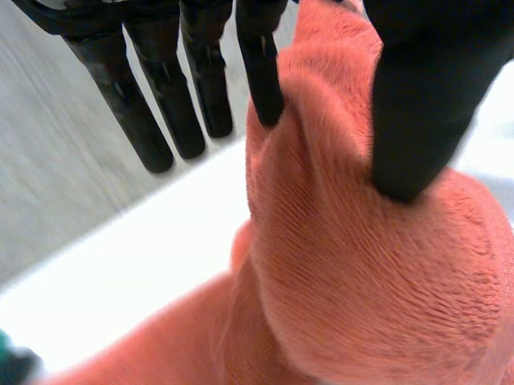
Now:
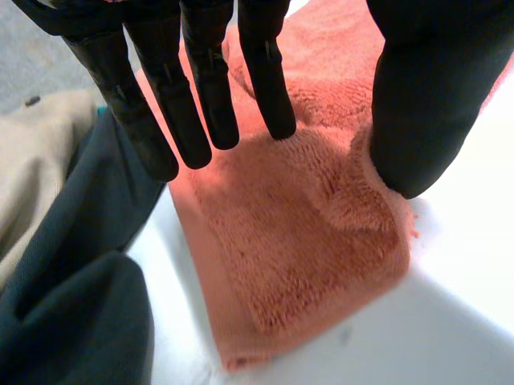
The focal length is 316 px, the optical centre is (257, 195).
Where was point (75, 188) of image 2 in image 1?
out of view
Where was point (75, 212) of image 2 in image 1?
out of view
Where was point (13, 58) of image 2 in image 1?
out of view
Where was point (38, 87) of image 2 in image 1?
out of view
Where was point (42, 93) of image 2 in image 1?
out of view
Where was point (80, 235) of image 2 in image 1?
out of view
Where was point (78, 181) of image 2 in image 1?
out of view
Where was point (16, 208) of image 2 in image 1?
out of view
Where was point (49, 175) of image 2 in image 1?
out of view
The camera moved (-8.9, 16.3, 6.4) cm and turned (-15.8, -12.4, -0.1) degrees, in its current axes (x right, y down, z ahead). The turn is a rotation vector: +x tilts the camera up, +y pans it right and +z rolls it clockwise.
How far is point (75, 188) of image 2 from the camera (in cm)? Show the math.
Same point in image 1: out of view, so can't triangulate
Depth by eye ≈ 16.4 cm
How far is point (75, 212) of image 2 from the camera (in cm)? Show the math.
Same point in image 1: out of view, so can't triangulate
Depth by eye ≈ 15.9 cm
